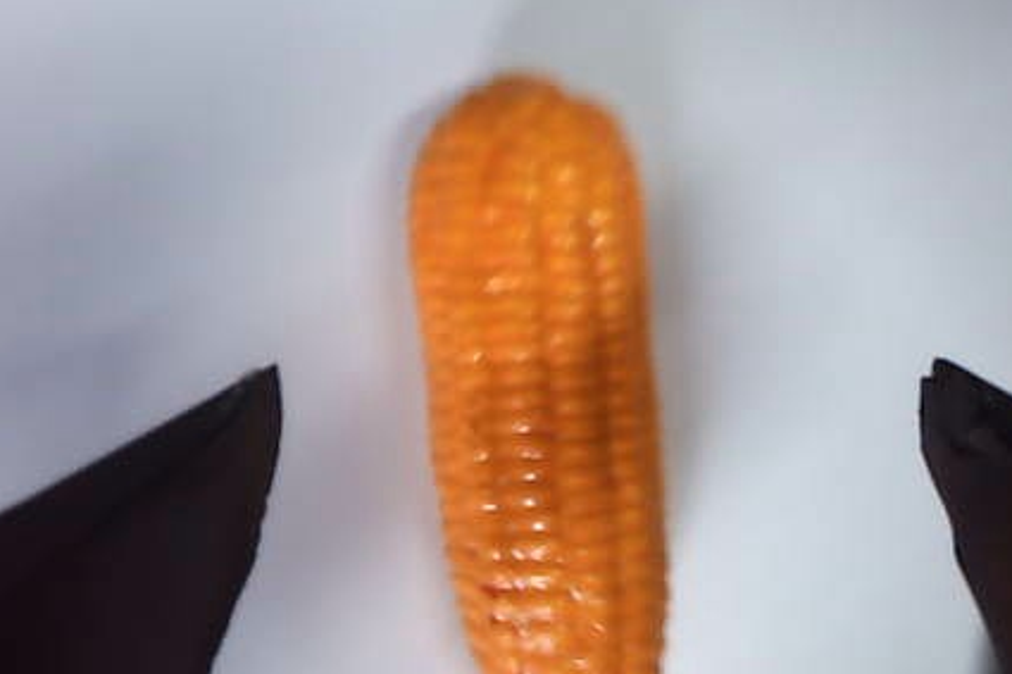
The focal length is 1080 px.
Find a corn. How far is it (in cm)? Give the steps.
Position in the image: (536, 398)
Opposite edges: (429, 422), (654, 405)
Apparent size = sqrt((654 - 429)**2 + (422 - 405)**2) = 226 px
True size ~ 4.3 cm
Depth = focal length * true size / apparent size = 1080 * 4.3 / 226 = 20.5 cm
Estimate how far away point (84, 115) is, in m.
0.249
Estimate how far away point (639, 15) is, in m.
0.275
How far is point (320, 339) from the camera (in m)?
0.243
